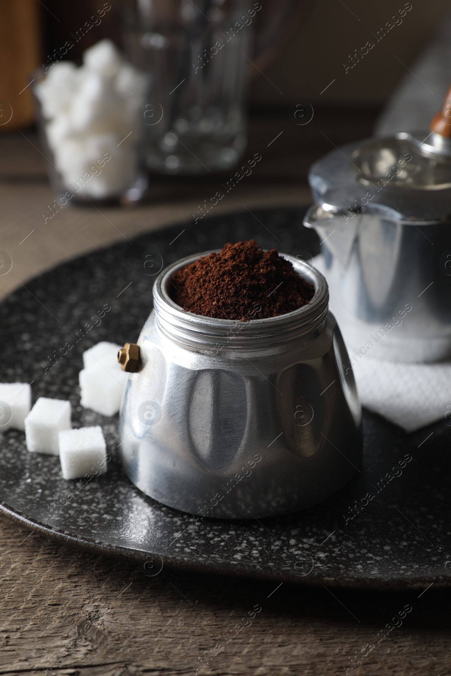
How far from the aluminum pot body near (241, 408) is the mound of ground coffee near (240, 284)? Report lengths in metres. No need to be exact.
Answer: 0.04 m
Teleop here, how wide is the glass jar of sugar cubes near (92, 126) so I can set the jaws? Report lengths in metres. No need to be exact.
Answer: 0.06 m
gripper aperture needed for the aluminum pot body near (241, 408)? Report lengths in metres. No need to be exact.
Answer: 0.08 m
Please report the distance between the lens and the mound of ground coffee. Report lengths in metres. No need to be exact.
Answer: 0.36 m
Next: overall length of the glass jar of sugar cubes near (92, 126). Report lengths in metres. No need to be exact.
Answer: 0.08 m
